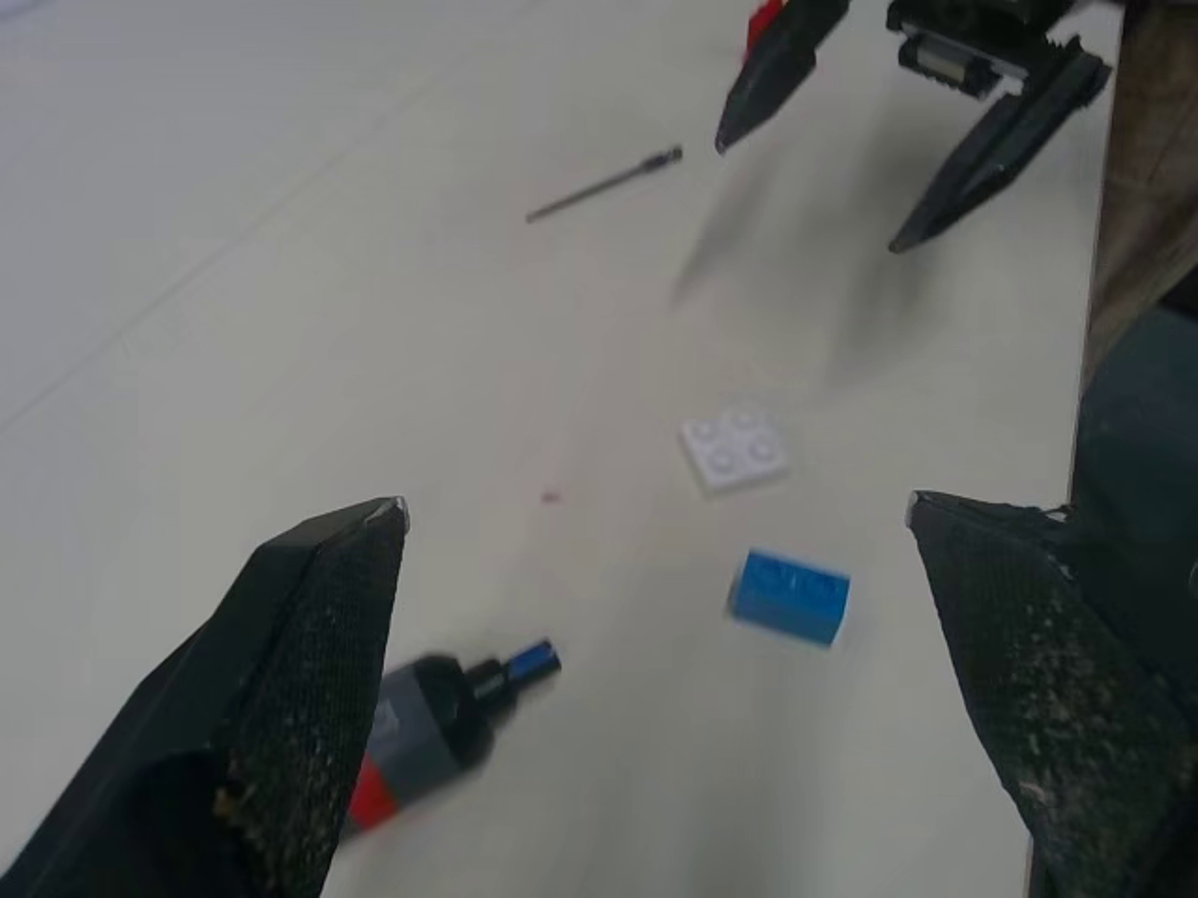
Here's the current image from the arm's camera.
**Question:** If the small blue toy brick located at <788, 597> were picked up and set down right beside the screwdriver located at <659, 159>, would it have moved mostly toward the camera or away from the camera?
**Answer:** Away from the camera

**Question:** Where, right or left, would the small blue toy brick located at <788, 597> be in a top-bottom flipped copy of the picture?
**Answer:** Right

**Question:** If the photo is revealed on screen with an upward wipe, which of the small blue toy brick located at <788, 597> or the screwdriver located at <659, 159> shows up first?
**Answer:** The small blue toy brick

**Question:** If the image were displayed upside down on a monitor, which of the small blue toy brick located at <788, 597> or the screwdriver located at <659, 159> would a viewer see further up the screen?
**Answer:** The small blue toy brick

